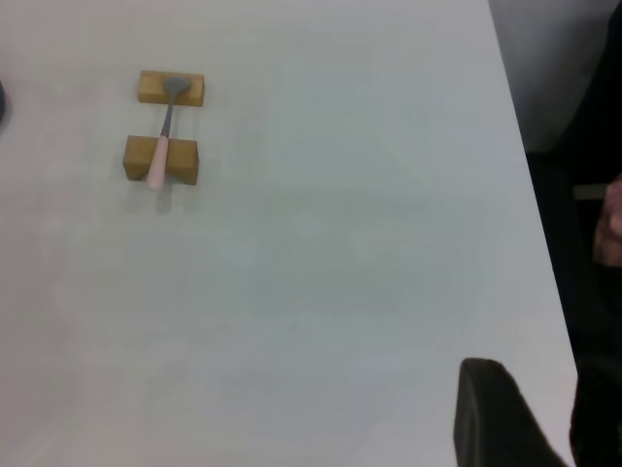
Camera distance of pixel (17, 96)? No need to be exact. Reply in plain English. Pixel (17, 96) sits 58 cm from the camera.
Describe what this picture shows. A small utensil with a pink handle rests across two brown blocks on a pale tabletop, with dark gripper fingers at the lower right and a dark area beyond the table's edge.
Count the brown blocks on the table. There are two brown blocks.
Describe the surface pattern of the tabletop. The tabletop is plain and pale, with no bold pattern.
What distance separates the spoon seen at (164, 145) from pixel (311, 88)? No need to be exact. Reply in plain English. The Euclidean distance from the spoon seen at (164, 145) to pixel (311, 88) measures 18 cm.
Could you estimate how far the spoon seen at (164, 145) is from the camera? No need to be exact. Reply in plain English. The spoon seen at (164, 145) is at a depth of 53 cm.
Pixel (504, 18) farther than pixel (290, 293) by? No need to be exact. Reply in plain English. Depth-wise, pixel (504, 18) exceeds pixel (290, 293) by 42 cm.
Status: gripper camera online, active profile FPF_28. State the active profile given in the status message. The active profile is FPF_28.
